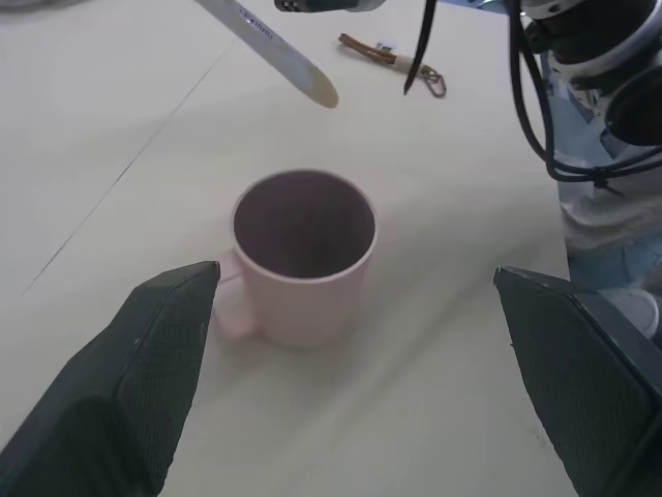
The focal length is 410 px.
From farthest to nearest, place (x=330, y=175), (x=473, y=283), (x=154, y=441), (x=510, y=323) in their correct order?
1. (x=473, y=283)
2. (x=330, y=175)
3. (x=510, y=323)
4. (x=154, y=441)

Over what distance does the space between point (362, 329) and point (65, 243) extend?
9.69 inches

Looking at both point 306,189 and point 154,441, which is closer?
point 154,441

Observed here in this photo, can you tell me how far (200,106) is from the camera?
436mm

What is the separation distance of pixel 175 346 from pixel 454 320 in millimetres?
251

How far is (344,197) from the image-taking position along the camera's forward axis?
0.24 meters

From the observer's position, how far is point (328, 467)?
0.769 feet

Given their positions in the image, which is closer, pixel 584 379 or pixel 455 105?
pixel 584 379

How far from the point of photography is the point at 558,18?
242 millimetres

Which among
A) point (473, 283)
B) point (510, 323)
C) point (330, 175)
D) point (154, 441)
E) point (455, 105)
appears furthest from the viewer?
point (455, 105)

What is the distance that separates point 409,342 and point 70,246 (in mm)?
273

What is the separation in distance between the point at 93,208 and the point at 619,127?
0.41m

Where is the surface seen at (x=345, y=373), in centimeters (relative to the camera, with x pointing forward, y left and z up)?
(26.7, -1.0, -8.1)

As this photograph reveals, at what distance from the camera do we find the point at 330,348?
10.84 inches

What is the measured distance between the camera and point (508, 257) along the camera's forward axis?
33.2 centimetres

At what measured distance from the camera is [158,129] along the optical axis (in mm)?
411

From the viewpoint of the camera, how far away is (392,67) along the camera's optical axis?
1.620 ft

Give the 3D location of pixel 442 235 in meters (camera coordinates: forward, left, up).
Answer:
(0.339, -0.092, 0.012)

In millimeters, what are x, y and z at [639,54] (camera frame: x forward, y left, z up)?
(241, -185, 118)

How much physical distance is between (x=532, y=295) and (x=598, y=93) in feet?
0.83

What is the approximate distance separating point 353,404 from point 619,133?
9.97 inches

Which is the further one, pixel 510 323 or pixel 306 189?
pixel 306 189

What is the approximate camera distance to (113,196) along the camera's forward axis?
14.01 inches
